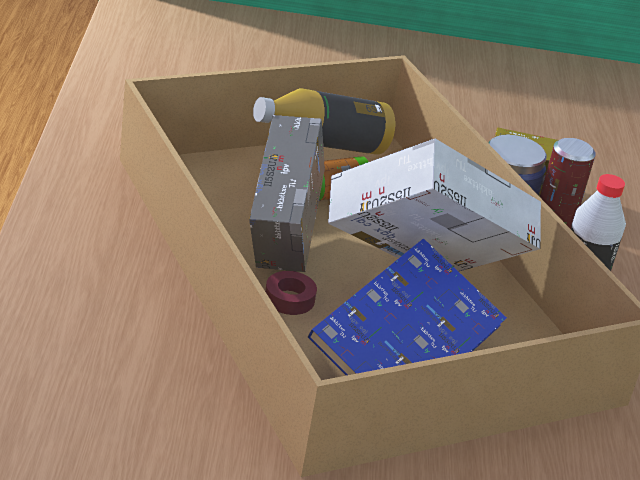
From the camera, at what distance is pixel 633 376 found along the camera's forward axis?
58.86 inches

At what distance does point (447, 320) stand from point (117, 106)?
0.643m

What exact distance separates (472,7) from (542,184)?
48.7cm

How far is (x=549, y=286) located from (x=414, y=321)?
219mm

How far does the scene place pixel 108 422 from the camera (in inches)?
54.56

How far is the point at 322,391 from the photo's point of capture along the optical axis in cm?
129.9

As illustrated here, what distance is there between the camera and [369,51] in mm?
2148

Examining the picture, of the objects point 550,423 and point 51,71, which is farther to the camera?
point 51,71

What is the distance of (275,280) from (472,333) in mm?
241

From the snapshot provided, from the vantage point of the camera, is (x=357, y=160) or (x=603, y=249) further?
(x=357, y=160)

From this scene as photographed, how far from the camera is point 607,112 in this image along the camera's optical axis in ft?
6.859

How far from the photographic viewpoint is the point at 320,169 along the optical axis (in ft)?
5.511

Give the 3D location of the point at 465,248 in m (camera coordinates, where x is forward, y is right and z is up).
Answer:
(1.581, 0.168, -0.010)

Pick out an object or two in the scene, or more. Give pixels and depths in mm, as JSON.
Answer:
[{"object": "box", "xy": [288, 193], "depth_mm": 1579}]

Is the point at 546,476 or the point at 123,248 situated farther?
the point at 123,248

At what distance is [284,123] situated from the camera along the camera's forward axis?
1645mm

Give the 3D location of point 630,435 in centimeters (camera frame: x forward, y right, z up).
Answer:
(148.1, 33.6, -21.2)

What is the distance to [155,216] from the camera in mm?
1682
